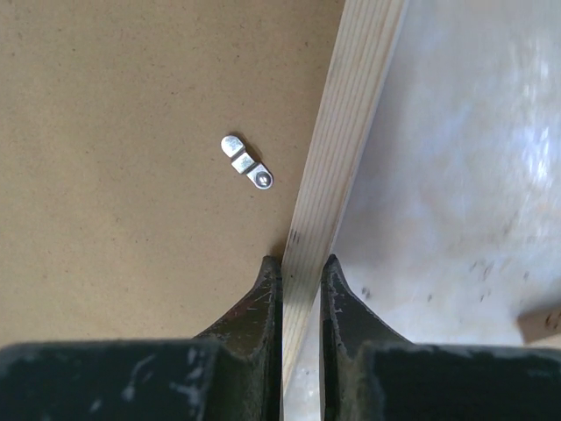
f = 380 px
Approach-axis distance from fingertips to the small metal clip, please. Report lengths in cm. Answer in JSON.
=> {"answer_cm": 2.4}
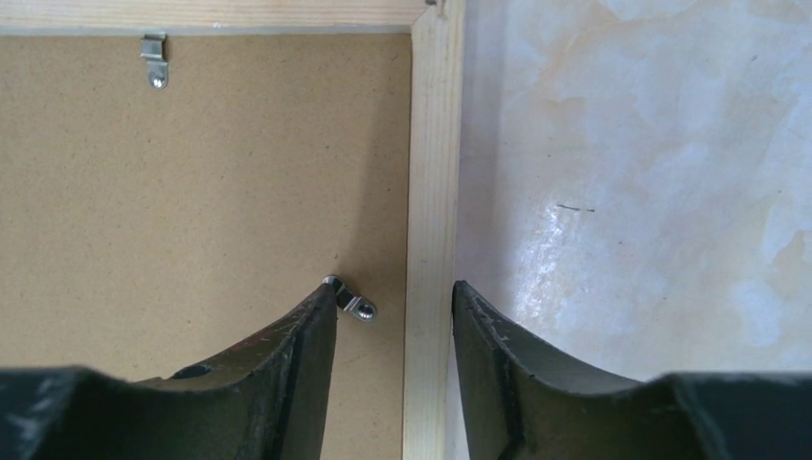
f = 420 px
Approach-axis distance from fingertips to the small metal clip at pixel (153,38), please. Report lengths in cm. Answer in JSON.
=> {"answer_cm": 6.4}
